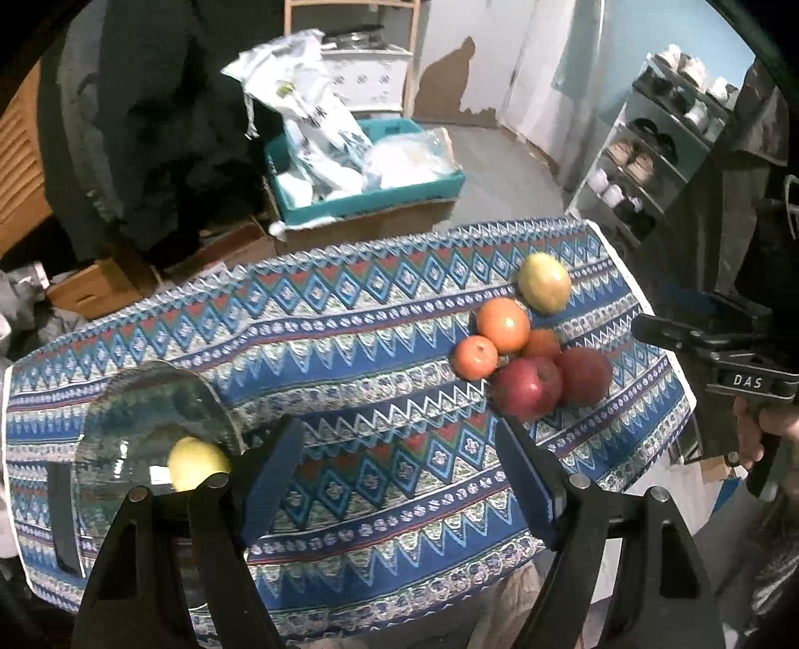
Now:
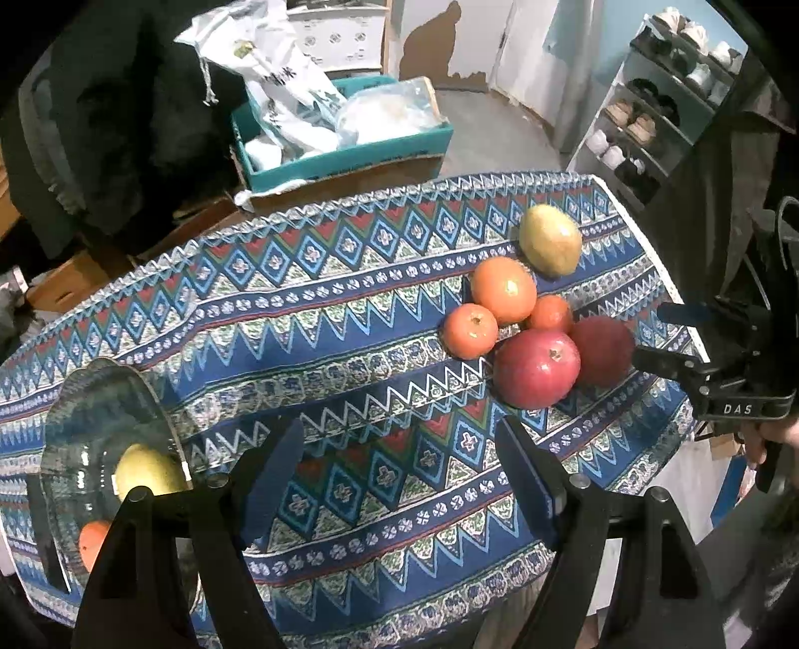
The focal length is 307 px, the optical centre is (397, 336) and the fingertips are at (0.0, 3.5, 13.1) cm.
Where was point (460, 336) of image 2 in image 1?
[467, 361]
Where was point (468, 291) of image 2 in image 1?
[474, 325]
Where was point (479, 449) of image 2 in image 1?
[480, 452]
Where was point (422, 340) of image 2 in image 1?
[436, 364]
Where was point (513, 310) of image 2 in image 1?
[510, 341]
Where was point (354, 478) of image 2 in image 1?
[380, 470]
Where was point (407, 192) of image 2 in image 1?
[426, 239]
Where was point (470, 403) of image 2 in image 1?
[473, 415]
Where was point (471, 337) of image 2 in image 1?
[475, 362]
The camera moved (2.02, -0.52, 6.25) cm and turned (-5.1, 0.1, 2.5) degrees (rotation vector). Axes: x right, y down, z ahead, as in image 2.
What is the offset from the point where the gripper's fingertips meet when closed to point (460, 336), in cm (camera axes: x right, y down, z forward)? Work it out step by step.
In image 1: (467, 361)
Lens distortion: small
Without the rotation = (467, 361) rotated by (5.1, -0.1, -2.5) degrees = (467, 331)
Disparity in x = 467 − 460 = 7 px, too small to triangulate
Estimated depth ≈ 23.7 cm
Right of the camera = (x − centre x) × depth ÷ focal length = (460 − 397) × 23.7 ÷ 307 = 4.9 cm
Down from the camera = (y − centre y) × depth ÷ focal length = (336 − 336) × 23.7 ÷ 307 = 0.0 cm
Offset = (right, down, depth) − fingertips = (4.9, 0.0, 23.7) − (0.0, 3.5, 13.1) = (4.9, -3.5, 10.6) cm
If I closed now, would that point be between the fingertips? no
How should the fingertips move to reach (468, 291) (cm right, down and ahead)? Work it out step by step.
In image 1: (474, 325)
Lens distortion: small
Without the rotation = (474, 325) rotated by (5.1, -0.1, -2.5) degrees = (473, 294)
Disparity in x = 473 − 468 = 5 px, too small to triangulate
Estimated depth ≈ 29.6 cm
Right of the camera ≈ 7.0 cm
Down from the camera ≈ -4.5 cm
Offset = (right, down, depth) − fingertips = (7.0, -4.5, 29.6) − (0.0, 3.5, 13.1) = (7.0, -8.0, 16.5) cm
If I closed now, would that point be between the fingertips? no
